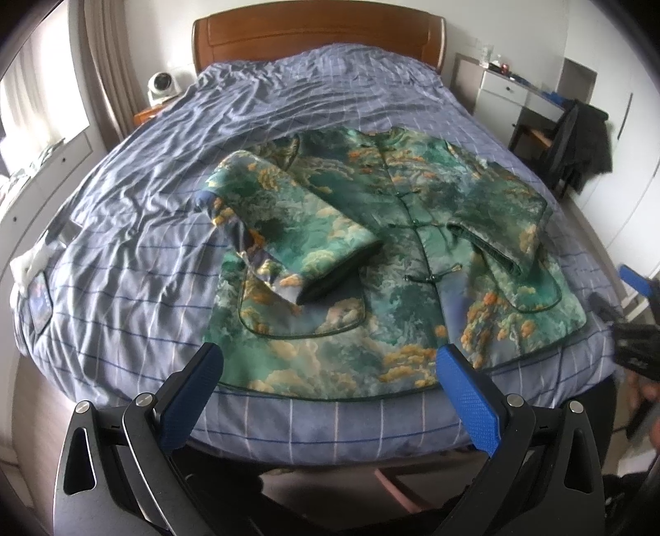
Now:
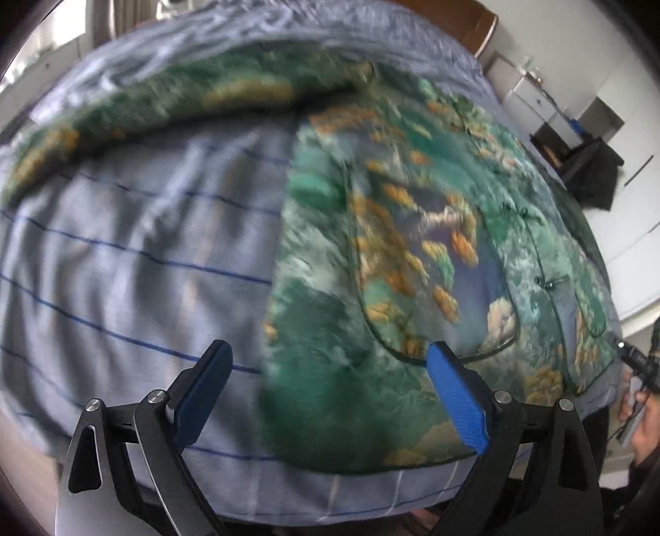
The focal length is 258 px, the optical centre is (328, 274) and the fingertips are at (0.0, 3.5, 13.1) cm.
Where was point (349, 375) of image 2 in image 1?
[229, 340]
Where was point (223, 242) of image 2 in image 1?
[196, 293]
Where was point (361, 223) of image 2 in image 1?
[248, 273]
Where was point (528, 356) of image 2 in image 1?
[383, 337]
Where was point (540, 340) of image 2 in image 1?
[398, 323]
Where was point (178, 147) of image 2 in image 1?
[175, 247]
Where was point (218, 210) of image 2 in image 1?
[194, 279]
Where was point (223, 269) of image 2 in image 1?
[196, 305]
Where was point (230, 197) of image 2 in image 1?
[199, 271]
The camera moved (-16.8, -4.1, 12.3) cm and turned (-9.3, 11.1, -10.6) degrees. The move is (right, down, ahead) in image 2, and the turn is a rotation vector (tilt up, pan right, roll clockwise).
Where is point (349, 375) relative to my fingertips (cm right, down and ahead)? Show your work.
Same point in image 1: (229, 340)
Lens distortion: too large to triangulate
Estimated depth ≈ 11.3 cm
Right of the camera ≈ 1.0 cm
Down from the camera ≈ 4.7 cm
From the fingertips = (right, down, depth) - fingertips = (1.0, 4.7, 11.3) - (0.0, 3.5, 13.1) = (1.0, 1.2, -1.8) cm
Would the fingertips close on that exact spot? yes
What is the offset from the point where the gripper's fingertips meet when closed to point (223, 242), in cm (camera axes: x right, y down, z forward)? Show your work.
Same point in image 1: (196, 293)
Lens distortion: too large to triangulate
Estimated depth ≈ 14.6 cm
Right of the camera ≈ -6.4 cm
Down from the camera ≈ -2.0 cm
From the fingertips = (right, down, depth) - fingertips = (-6.4, -2.0, 14.6) - (0.0, 3.5, 13.1) = (-6.4, -5.5, 1.5) cm
Would the fingertips close on that exact spot? no
